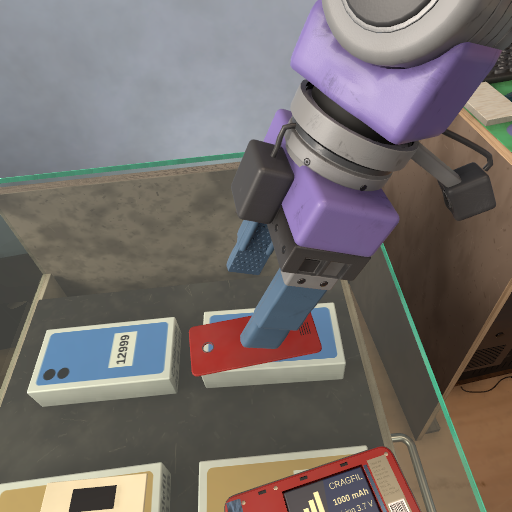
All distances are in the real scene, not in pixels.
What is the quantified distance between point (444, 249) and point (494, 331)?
0.238 m

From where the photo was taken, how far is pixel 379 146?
0.193 meters

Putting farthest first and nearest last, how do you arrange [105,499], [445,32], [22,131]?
[22,131] → [105,499] → [445,32]

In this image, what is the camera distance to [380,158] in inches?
7.76

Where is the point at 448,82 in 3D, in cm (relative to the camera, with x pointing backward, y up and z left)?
(-16.7, 7.0, -7.8)

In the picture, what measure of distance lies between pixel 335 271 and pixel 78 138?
0.975 metres

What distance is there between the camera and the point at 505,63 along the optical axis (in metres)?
0.799

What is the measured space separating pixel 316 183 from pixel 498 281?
2.086 feet

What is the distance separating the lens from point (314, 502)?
0.259m

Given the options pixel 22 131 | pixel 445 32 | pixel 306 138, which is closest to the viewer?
pixel 445 32

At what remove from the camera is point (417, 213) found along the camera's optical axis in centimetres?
95.6

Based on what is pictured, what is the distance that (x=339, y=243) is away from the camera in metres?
0.216

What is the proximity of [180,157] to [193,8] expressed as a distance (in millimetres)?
362

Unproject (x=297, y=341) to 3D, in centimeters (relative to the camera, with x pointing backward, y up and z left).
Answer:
(-34.8, -7.2, -3.5)

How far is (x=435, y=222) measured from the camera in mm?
882

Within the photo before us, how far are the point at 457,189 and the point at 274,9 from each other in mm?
824

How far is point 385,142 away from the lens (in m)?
0.200

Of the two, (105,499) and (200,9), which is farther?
(200,9)

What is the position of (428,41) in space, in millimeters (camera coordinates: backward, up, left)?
(-150, 78, -62)

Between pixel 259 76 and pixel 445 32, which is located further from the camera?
pixel 259 76

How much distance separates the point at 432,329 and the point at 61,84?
40.33 inches

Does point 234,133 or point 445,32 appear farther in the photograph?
point 234,133

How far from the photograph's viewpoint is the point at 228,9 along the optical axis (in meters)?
0.880
